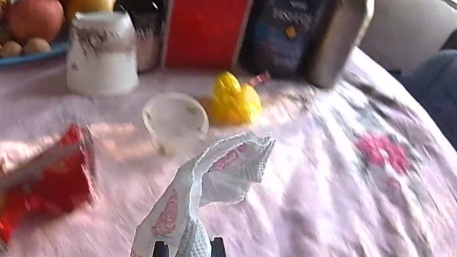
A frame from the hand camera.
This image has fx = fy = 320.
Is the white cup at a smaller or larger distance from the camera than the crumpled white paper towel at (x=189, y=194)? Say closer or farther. farther
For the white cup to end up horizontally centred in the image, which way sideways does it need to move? right
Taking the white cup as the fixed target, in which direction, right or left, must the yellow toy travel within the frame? left
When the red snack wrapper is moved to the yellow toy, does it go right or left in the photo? right
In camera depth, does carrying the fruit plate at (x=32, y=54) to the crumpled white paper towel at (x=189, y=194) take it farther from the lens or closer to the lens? closer
